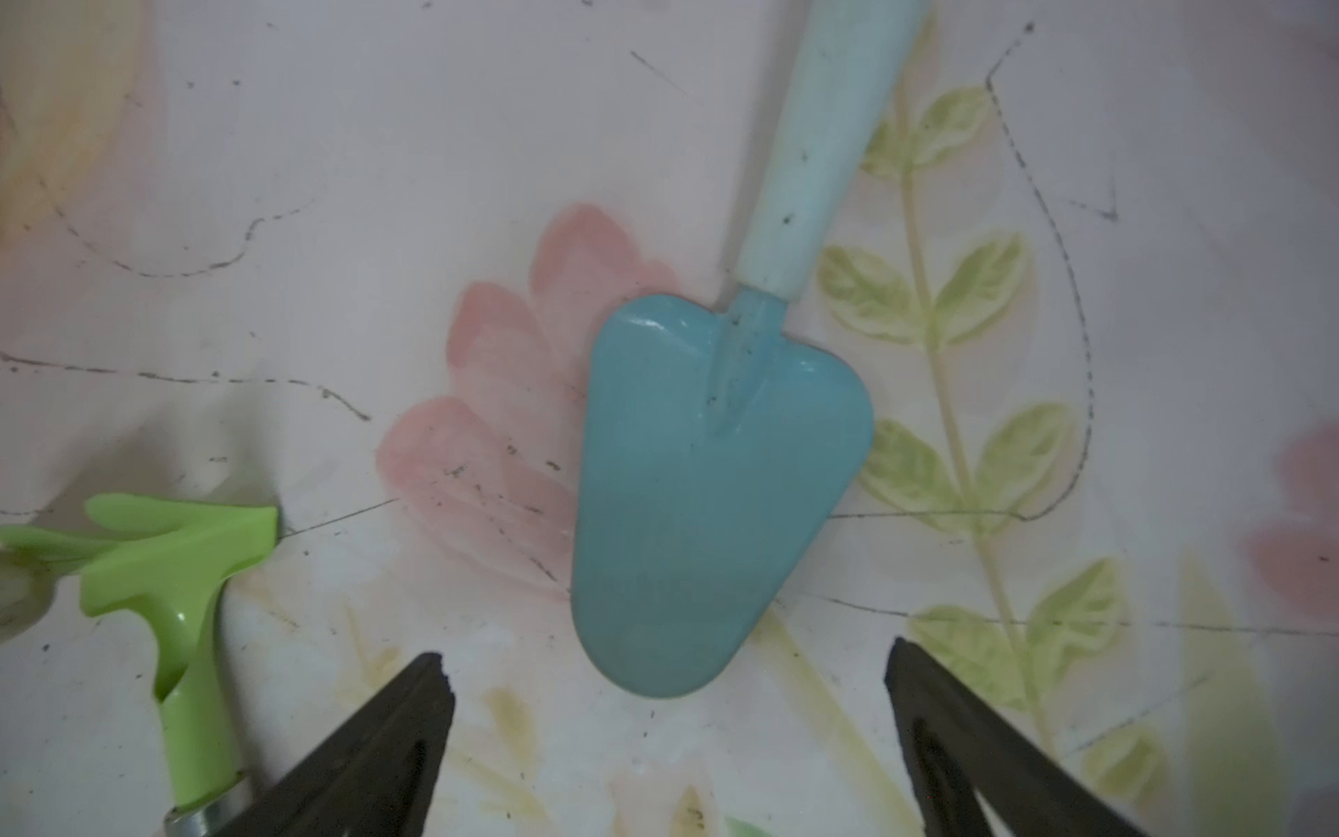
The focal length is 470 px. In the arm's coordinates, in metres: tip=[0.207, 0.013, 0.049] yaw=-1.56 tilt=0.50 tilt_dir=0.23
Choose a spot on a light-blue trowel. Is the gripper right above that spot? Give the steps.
Light-blue trowel: pixel (718, 508)
Where the gripper would land: (677, 624)
Gap right in the picture ~ 0.010 m
Gap up in the picture ~ 0.027 m
Picture right, in the arm's axes = (cos(yaw), sin(yaw)) = (cos(-1.56), sin(-1.56)) = (0.011, -1.000)
Picture up, in the arm's axes = (-sin(yaw), cos(yaw)) = (1.000, 0.011)
Move = gap right * picture right + gap up * picture up = 0.010 * (0.011, -1.000) + 0.027 * (1.000, 0.011) = (0.027, -0.010) m
Goal = tip + move = (0.207, 0.013) + (0.027, -0.010) = (0.234, 0.003) m
Length of the move = sqrt(0.027**2 + (-0.010)**2) = 0.029 m
Lined up (within 0.02 m)? 0.029 >= 0.02, so no
